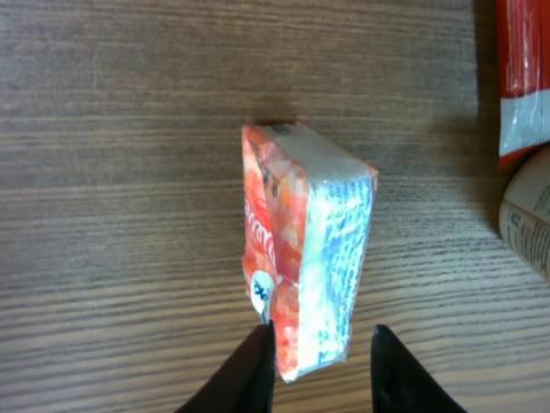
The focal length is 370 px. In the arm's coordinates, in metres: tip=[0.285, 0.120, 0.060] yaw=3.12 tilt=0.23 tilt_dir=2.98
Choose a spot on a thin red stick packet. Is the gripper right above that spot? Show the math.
Thin red stick packet: pixel (539, 23)
Where the gripper would land: (284, 214)
Gap right in the picture: about 0.090 m
Gap up in the picture: about 0.073 m
Picture right, in the arm's axes = (cos(yaw), sin(yaw)) = (cos(3.12), sin(3.12)) = (-1.000, 0.022)
Picture up, in the arm's axes = (-sin(yaw), cos(yaw)) = (-0.022, -1.000)
Move = gap right * picture right + gap up * picture up = 0.090 * (-1.000, 0.022) + 0.073 * (-0.022, -1.000) = (-0.092, -0.071) m
Goal = tip + move = (0.285, 0.120) + (-0.092, -0.071) = (0.193, 0.049) m
Length of the move = sqrt((-0.092)^2 + (-0.071)^2) = 0.116 m
Lined up (within 0.02 m)? 0.116 >= 0.02, so no
